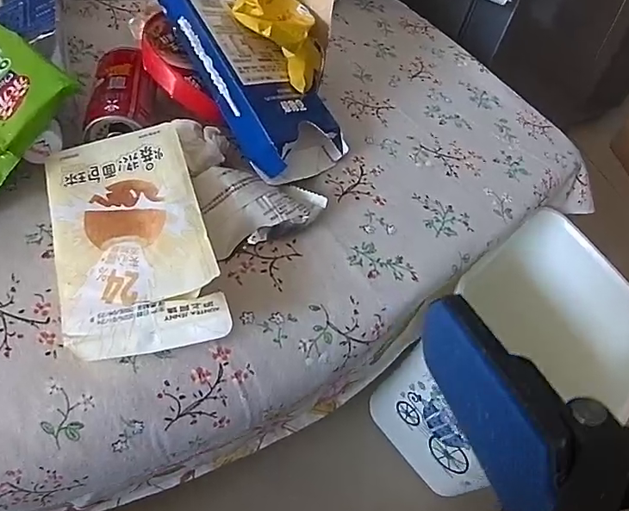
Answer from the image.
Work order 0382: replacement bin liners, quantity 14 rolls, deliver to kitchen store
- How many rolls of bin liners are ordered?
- The work order lists 14 rolls of bin liners.
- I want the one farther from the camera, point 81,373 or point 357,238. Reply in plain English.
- In this photo, of point 81,373 and point 357,238, the more distant one is point 357,238.
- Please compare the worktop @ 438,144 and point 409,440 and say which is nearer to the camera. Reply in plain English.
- When the worktop @ 438,144 and point 409,440 are compared by distance to the camera, the closer is the worktop @ 438,144.
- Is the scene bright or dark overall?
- Bright
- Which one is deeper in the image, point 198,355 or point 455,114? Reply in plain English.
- From the camera's viewpoint, the farther of point 455,114 and point 198,355 is point 455,114.
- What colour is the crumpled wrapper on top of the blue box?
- Yellow
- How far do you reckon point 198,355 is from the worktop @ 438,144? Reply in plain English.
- The actual distance between point 198,355 and the worktop @ 438,144 is close to 30.7 centimetres.
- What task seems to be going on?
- Rubbish on the table seems to be getting cleared into a bin.
